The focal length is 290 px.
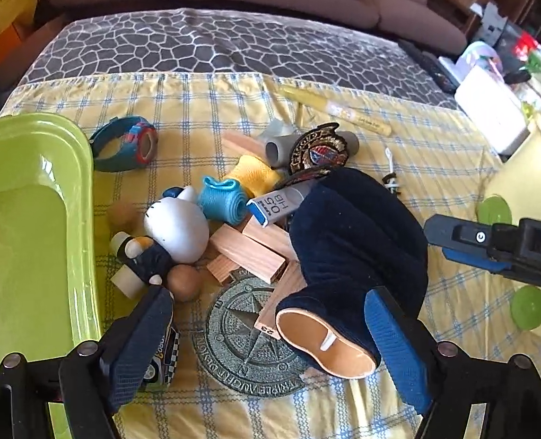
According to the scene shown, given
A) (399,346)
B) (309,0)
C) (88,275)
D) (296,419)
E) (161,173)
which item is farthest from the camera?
(309,0)

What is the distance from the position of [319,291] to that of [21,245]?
21.9 centimetres

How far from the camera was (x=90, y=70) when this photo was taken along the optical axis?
28.4cm

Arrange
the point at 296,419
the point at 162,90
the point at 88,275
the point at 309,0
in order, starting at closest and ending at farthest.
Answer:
the point at 88,275 → the point at 296,419 → the point at 162,90 → the point at 309,0

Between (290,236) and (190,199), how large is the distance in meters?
0.07

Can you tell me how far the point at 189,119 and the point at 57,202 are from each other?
149 mm

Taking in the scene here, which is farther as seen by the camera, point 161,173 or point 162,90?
point 162,90

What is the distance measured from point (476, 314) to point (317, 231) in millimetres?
209

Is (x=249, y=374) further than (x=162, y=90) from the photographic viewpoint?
No

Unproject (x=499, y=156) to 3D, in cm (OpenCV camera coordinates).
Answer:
(43.0, -11.5, 41.6)

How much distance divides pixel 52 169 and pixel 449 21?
1822 mm

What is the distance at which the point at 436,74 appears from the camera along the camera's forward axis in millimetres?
494

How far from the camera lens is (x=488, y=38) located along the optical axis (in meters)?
1.33

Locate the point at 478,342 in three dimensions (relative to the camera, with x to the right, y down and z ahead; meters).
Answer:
(0.206, 0.123, 0.216)

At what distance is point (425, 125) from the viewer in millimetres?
381

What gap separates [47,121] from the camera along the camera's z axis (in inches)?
6.79

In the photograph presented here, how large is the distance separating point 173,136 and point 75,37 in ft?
1.02

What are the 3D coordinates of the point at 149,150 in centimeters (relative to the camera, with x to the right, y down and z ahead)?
(-10.4, -5.9, 23.0)

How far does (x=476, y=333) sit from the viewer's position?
0.726 feet

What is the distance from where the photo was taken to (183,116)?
271 millimetres

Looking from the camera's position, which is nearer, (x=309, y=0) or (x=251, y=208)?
(x=251, y=208)

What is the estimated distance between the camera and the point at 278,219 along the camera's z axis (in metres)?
0.20

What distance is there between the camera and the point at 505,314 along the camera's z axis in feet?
0.79
